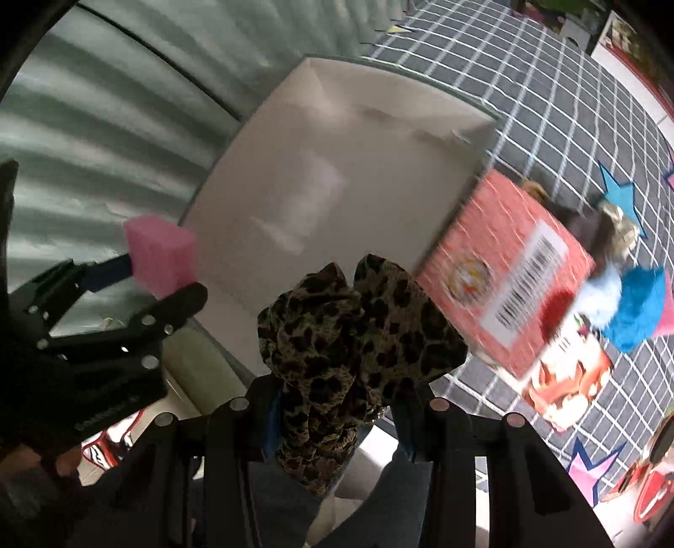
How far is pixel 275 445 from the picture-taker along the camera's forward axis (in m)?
0.074

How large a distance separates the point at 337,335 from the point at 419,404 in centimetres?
3.6

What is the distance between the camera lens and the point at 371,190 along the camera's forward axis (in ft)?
0.817

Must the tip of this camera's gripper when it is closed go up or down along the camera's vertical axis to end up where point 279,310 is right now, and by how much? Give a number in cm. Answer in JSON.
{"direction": "up", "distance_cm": 2.8}

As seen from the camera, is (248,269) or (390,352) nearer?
(390,352)

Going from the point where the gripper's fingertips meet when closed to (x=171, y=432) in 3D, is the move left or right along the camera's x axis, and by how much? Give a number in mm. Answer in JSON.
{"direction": "left", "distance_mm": 50}

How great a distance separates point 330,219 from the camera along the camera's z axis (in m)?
0.259

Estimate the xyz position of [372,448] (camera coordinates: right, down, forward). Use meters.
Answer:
(0.101, 0.521, 0.716)

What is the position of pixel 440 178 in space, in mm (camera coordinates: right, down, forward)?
(100, -109, 230)

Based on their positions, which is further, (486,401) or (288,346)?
(486,401)

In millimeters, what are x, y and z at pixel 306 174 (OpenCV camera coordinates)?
(-38, -124, 265)

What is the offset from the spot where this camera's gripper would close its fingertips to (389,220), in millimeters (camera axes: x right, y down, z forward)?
(46, -102, 115)

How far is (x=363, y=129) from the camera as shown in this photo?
24.9cm

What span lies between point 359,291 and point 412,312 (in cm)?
2.1

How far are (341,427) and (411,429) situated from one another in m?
0.030

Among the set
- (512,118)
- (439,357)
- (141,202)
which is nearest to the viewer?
(439,357)

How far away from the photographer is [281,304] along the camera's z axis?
0.093 m

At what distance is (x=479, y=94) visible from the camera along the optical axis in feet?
0.723

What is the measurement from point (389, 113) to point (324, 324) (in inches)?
10.23

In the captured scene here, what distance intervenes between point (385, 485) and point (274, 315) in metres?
0.422

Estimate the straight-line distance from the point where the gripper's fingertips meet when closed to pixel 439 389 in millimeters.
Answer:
154

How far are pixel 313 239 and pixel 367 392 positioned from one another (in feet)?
0.655

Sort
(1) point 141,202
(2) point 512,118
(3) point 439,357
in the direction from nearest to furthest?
(3) point 439,357 → (2) point 512,118 → (1) point 141,202

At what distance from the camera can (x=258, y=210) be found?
0.277 metres

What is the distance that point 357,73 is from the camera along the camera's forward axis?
0.198 m

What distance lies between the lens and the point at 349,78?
0.209 meters

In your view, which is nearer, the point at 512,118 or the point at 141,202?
the point at 512,118
